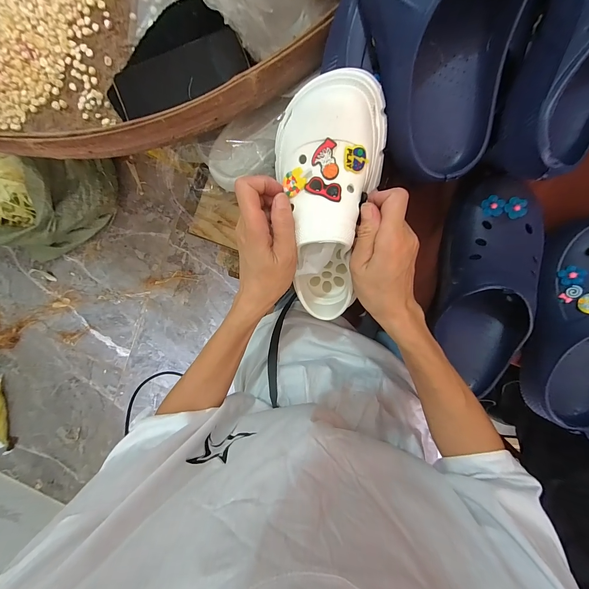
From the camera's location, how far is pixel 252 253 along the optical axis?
263 millimetres

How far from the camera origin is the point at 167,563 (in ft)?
0.558

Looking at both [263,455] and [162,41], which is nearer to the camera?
[263,455]

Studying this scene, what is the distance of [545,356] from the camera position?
35.5 cm

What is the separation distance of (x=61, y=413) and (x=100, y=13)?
1.482m

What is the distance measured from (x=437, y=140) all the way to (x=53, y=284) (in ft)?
5.009

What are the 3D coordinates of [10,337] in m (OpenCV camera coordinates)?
(-1.279, 0.191, 1.280)

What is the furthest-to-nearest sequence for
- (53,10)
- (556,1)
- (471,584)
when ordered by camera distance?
(53,10), (556,1), (471,584)

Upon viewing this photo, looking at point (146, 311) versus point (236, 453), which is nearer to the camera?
point (236, 453)

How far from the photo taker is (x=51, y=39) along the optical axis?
41.5 cm

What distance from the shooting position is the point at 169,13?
1.189 feet

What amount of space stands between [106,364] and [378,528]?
134.3 centimetres

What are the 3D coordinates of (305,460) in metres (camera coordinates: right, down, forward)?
(0.010, 0.147, 0.252)

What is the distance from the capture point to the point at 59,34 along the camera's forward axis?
1.362 feet

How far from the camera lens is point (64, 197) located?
1.013 m

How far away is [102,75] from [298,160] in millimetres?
386

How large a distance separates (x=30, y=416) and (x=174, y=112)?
65.82 inches

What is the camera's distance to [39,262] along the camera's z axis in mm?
1250

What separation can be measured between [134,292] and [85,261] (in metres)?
0.253

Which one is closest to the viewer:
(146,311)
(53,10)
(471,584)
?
(471,584)

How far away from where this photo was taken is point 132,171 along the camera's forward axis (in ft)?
3.819

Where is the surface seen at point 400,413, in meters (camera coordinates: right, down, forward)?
(0.171, 0.194, 0.462)
